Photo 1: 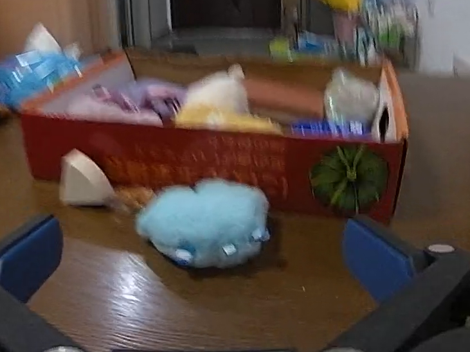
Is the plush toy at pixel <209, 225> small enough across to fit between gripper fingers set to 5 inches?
yes

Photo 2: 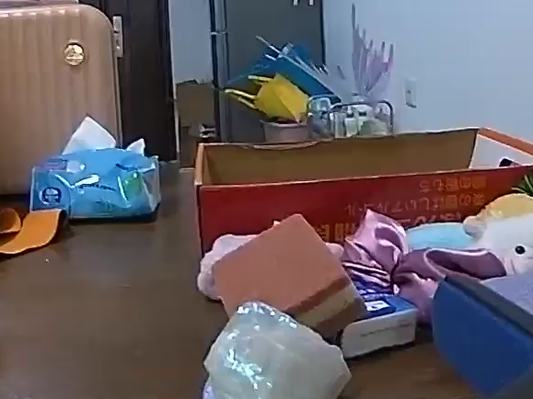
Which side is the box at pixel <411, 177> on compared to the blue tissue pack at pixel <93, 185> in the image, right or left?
right

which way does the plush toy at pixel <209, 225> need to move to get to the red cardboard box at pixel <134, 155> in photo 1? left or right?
left

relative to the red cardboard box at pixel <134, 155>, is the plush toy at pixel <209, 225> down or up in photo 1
down

